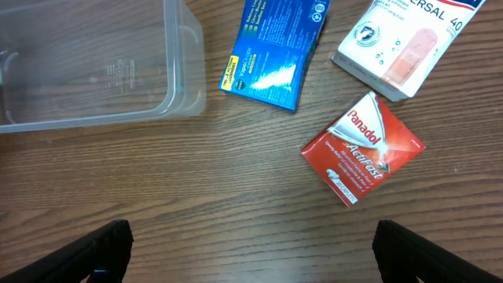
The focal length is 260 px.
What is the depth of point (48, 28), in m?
0.34
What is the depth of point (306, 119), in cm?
27.3
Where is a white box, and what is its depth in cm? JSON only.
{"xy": [409, 39], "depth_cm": 21.5}
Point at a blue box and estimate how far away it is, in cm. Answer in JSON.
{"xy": [275, 55], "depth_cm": 24.6}
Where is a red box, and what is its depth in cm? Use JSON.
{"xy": [363, 149], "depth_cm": 23.5}
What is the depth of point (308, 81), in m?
0.27
